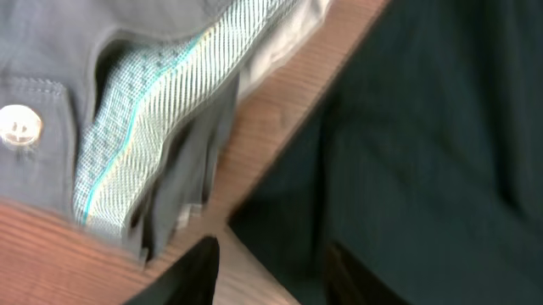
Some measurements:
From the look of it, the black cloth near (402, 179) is 19 cm from the camera.
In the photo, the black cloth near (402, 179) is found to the right of the gripper.
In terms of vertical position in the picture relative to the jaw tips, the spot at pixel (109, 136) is further up.
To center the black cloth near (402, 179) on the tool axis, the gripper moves 9 cm to the right and 3 cm down.
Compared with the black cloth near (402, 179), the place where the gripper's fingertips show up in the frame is lower.
